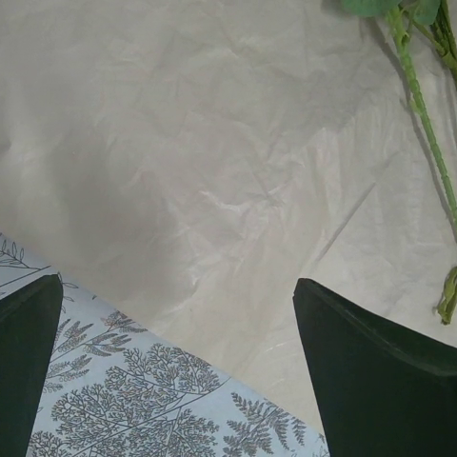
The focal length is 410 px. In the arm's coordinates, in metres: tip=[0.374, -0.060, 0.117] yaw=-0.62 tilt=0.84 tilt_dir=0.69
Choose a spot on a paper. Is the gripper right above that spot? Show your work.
Paper: pixel (176, 140)
Where the gripper would land: (132, 252)
Error right in the image ≈ 0.027 m
Error up in the image ≈ 0.069 m
Image right, in the arm's axes = (cos(yaw), sin(yaw)) = (cos(-0.62), sin(-0.62)) = (0.814, -0.581)
Image up, in the arm's axes = (-sin(yaw), cos(yaw)) = (0.581, 0.814)
Move = error right * image right + error up * image up = 0.027 * (0.814, -0.581) + 0.069 * (0.581, 0.814) = (0.062, 0.040) m
Goal = tip + move = (0.374, -0.060) + (0.062, 0.040) = (0.436, -0.020) m
Length of the move = sqrt(0.062^2 + 0.040^2) = 0.074 m
Lined up (within 0.02 m)? 0.074 >= 0.02, so no
